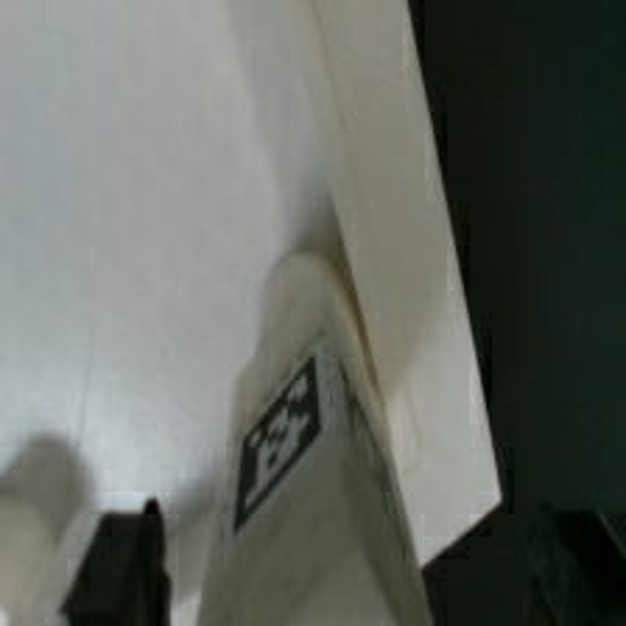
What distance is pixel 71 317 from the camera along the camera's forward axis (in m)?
0.145

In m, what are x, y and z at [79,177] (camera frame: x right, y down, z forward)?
(-0.073, -0.023, 0.137)

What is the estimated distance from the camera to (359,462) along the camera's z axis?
7.5 cm

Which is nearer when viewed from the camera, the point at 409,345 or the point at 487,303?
the point at 409,345

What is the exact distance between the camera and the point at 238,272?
5.76 inches

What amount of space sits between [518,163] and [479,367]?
0.042 meters

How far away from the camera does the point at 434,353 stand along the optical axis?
127mm

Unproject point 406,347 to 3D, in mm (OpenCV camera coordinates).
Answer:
(25, 6, 126)

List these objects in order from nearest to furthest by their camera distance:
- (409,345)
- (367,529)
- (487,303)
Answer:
(367,529), (409,345), (487,303)

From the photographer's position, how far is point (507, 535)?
176 mm

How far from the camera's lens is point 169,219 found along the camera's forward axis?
0.463ft

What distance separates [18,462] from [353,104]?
0.440ft

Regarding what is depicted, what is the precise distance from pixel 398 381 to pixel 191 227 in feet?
0.232

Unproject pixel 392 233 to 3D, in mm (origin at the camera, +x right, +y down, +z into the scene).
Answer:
(20, -11, 119)

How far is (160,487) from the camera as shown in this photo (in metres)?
0.159

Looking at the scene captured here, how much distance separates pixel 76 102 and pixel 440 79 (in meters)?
0.111

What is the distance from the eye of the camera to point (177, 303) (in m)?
0.147

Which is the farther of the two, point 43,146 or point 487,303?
point 487,303

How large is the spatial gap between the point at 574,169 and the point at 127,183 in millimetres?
146

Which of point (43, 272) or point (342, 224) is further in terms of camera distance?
point (43, 272)

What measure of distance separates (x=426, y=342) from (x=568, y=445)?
8.2 centimetres

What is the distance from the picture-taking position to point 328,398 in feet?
0.277

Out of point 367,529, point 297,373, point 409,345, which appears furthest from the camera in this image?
point 409,345
